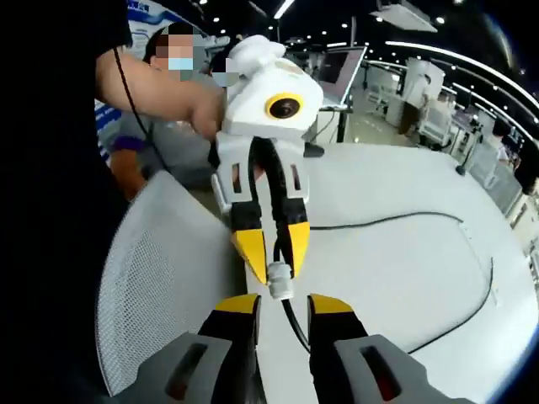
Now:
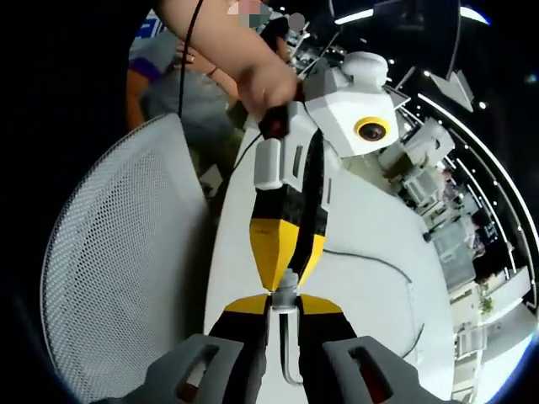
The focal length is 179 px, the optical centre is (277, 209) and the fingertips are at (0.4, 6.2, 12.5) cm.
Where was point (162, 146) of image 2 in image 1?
[164, 201]
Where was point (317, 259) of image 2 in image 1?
[304, 246]
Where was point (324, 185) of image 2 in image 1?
[286, 176]
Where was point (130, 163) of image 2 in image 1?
[141, 228]
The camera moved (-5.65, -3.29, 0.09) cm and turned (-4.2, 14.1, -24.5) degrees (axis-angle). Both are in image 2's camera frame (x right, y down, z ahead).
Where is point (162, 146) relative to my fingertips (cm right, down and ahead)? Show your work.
Match in image 1: (164, 201)
Lens distortion: large, but it has little effect on this depth
With the camera's turn undone = (164, 201) rotated by (4.2, -14.1, 24.5) degrees = (109, 117)
Shift in x = 109 − 162 = -53 px
Pixels from centre = 109 − 277 = -168 px
Depth = (focal length × move right − pixels from centre × move ahead) ÷ shift = (179 × (-5.65) − (-168) × 0.09) ÷ (-53) = (-1011.35 − (-15.12)) ÷ (-53) = -996.23 ÷ (-53) = 18.8 cm
Right of the camera ≈ -15.0 cm
Down from the camera ≈ -8.2 cm
From the fingertips = (right, down, depth) − fingertips = (-15.0, -8.2, 18.8) − (0.4, 6.2, 12.5) = (-15.4, -14.4, 6.3) cm
Between the fingers? no
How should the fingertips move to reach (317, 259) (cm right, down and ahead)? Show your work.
Match in image 1: (304, 246)
Lens distortion: small
With the camera's turn undone = (304, 246) rotated by (4.2, -14.1, 24.5) degrees = (246, 231)
Shift in x = 246 − 317 = -71 px
Pixels from centre = 246 − 277 = -31 px
Depth = (focal length × move right − pixels from centre × move ahead) ÷ shift = (179 × (-5.65) − (-31) × 0.09) ÷ (-71) = (-1011.35 − (-2.79)) ÷ (-71) = -1008.56 ÷ (-71) = 14.2 cm
Right of the camera ≈ 3.3 cm
Down from the camera ≈ 4.2 cm
From the fingertips = (right, down, depth) − fingertips = (3.3, 4.2, 14.2) − (0.4, 6.2, 12.5) = (2.9, -2.0, 1.7) cm
Between the fingers? no
